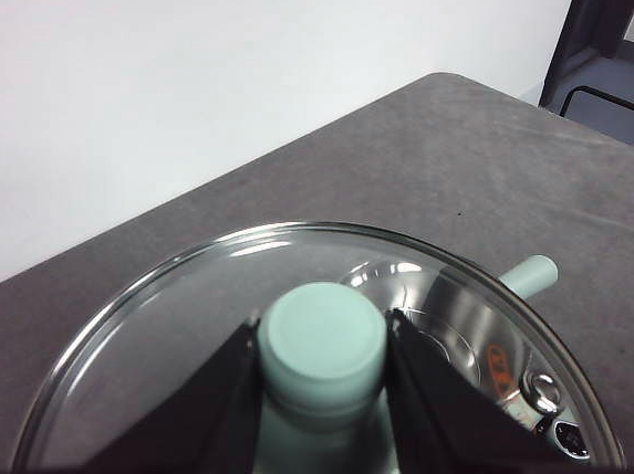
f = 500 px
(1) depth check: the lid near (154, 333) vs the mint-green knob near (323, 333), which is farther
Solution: the lid
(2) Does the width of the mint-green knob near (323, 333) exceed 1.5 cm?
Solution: yes
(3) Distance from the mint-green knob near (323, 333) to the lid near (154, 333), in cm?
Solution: 7.3 cm
